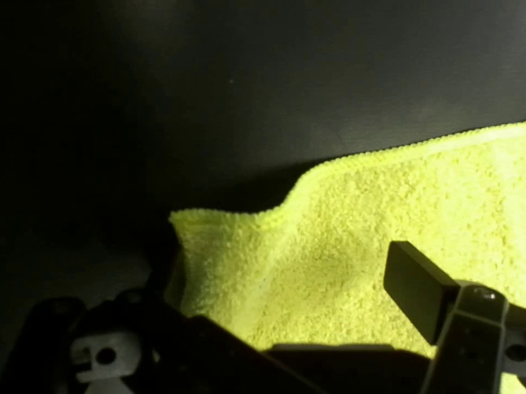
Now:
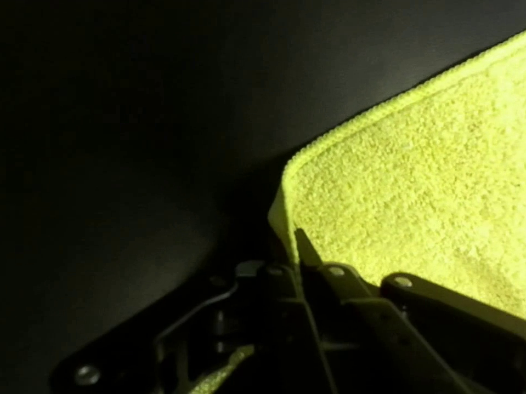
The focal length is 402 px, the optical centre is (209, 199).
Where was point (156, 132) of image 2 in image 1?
[12, 256]
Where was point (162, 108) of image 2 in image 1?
[18, 231]
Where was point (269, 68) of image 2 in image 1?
[137, 184]
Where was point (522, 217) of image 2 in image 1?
hidden
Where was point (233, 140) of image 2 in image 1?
[103, 259]
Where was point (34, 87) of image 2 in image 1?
out of view
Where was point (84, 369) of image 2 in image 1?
on the gripper
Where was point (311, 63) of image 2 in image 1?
[182, 177]
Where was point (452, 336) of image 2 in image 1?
on the gripper
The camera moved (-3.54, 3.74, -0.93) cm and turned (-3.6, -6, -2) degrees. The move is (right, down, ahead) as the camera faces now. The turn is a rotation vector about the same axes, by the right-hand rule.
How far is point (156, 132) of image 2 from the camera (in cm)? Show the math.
In image 1: (12, 256)
Lens distortion: small
Without the rotation = (12, 256) rotated by (3.6, 6, 2) degrees = (62, 223)
Shift in x = 62 - 156 = -94 px
Pixels from centre = 62 - 209 = -147 px
Depth = (focal length * move right - pixels from centre * move ahead) / shift = (402 * (-3.54) - (-147) * (-0.93)) / (-94) = (-1423.08 - 136.71) / (-94) = -1559.79 / (-94) = 16.6 cm
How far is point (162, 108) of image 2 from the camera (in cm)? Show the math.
In image 1: (18, 231)
Lens distortion: small
Without the rotation = (18, 231) rotated by (3.6, 6, 2) degrees = (67, 199)
Shift in x = 67 - 162 = -95 px
Pixels from centre = 67 - 209 = -142 px
Depth = (focal length * move right - pixels from centre * move ahead) / shift = (402 * (-3.54) - (-142) * (-0.93)) / (-95) = (-1423.08 - 132.06) / (-95) = -1555.14 / (-95) = 16.4 cm
